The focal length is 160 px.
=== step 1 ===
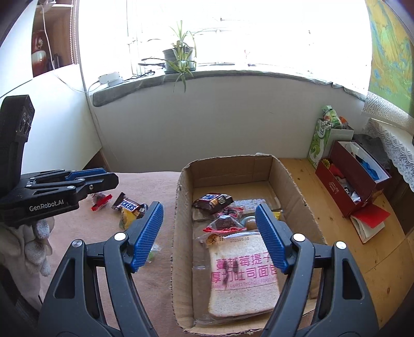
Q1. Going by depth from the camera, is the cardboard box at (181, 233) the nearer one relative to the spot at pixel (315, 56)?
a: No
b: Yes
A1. b

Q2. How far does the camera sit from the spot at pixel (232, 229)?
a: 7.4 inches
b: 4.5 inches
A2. a

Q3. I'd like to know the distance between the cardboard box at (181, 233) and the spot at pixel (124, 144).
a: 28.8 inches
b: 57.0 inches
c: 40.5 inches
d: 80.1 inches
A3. a

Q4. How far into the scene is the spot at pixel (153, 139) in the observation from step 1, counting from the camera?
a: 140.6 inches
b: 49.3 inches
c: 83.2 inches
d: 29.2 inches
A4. d

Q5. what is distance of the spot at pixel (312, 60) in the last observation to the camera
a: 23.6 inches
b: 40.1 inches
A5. b

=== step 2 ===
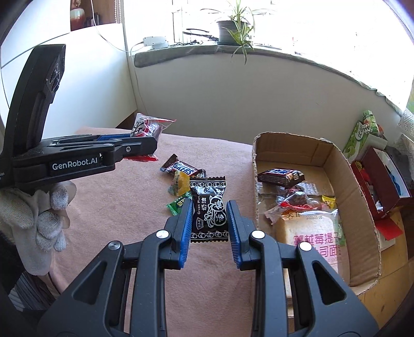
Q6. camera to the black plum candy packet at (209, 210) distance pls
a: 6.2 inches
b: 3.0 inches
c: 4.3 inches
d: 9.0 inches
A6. c

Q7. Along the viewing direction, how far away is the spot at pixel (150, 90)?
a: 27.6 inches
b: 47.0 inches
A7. a

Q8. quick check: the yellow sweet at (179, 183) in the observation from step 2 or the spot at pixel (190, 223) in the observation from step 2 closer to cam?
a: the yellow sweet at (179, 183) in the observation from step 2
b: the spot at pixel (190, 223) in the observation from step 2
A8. b

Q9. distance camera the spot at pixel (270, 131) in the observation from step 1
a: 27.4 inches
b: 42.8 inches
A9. a

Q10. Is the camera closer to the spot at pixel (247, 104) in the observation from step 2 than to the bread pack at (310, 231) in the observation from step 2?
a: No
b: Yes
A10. a

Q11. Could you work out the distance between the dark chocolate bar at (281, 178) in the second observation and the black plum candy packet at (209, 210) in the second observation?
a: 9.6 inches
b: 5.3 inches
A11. b

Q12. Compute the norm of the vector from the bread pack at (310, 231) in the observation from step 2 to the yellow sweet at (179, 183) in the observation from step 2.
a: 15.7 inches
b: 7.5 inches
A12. b

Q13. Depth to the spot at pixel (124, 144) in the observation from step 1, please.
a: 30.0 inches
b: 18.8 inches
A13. a

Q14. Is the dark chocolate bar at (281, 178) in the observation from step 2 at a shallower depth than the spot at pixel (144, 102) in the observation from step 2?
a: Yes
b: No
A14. a

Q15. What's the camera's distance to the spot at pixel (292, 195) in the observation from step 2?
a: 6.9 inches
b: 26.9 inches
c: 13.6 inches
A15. a

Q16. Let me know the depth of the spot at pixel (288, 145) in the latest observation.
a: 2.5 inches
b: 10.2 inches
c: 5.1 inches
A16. b

